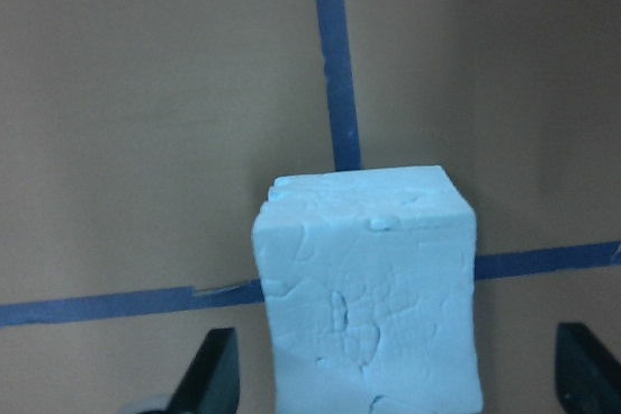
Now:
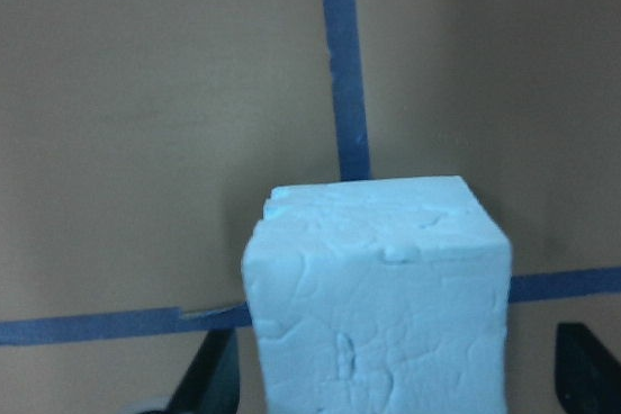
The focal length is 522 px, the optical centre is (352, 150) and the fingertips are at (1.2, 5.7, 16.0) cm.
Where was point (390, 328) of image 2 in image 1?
[376, 287]
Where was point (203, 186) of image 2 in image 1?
[215, 177]
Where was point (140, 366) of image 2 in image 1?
[157, 341]
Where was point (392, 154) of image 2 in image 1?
[380, 148]
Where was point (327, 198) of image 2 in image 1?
[323, 184]
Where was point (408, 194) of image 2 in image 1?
[393, 179]
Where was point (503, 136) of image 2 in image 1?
[478, 131]
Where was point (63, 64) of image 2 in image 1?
[91, 69]
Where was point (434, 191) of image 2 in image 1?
[416, 177]
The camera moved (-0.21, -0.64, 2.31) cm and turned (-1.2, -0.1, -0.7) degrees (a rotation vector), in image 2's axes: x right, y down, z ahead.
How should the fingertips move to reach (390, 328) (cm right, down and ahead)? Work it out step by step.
Match in image 1: (376, 287)
Lens distortion: small
Corrected for the turn = (376, 287) rotated by (1.2, 0.1, 0.7) degrees = (375, 276)
Disparity in y = 276 - 328 = -52 px
Pixels from centre = 276 - 150 = 126 px
Depth = (focal length * move down - pixels from centre * move ahead) / disparity = (522 * (-0.64) - 126 * 2.31) / (-52) = (-334.08 - 291.06) / (-52) = -625.14 / (-52) = 12.0 cm
Right of the camera = (x - centre x) * depth / focal length = (390 - 352) * 12.0 / 522 = 0.9 cm
Down from the camera = (y - centre y) * depth / focal length = (328 - 150) * 12.0 / 522 = 4.1 cm
From the fingertips = (right, down, depth) - fingertips = (0.9, 4.1, 12.0) - (1.2, 5.7, 16.0) = (-0.3, -1.6, -4.0) cm
Between the fingers? no
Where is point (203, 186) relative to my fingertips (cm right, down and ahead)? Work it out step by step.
Match in image 1: (215, 177)
Lens distortion: small
Corrected for the turn = (215, 177) rotated by (1.2, 0.1, 0.7) degrees = (216, 164)
Disparity in y = 164 - 186 = -22 px
Pixels from centre = 164 - 150 = 14 px
Depth = (focal length * move down - pixels from centre * move ahead) / disparity = (522 * (-0.64) - 14 * 2.31) / (-22) = (-334.08 - 32.34) / (-22) = -366.42 / (-22) = 16.7 cm
Right of the camera = (x - centre x) * depth / focal length = (203 - 352) * 16.7 / 522 = -4.8 cm
Down from the camera = (y - centre y) * depth / focal length = (186 - 150) * 16.7 / 522 = 1.2 cm
From the fingertips = (right, down, depth) - fingertips = (-4.8, 1.2, 16.7) - (1.2, 5.7, 16.0) = (-6.0, -4.5, 0.7) cm
Between the fingers? no
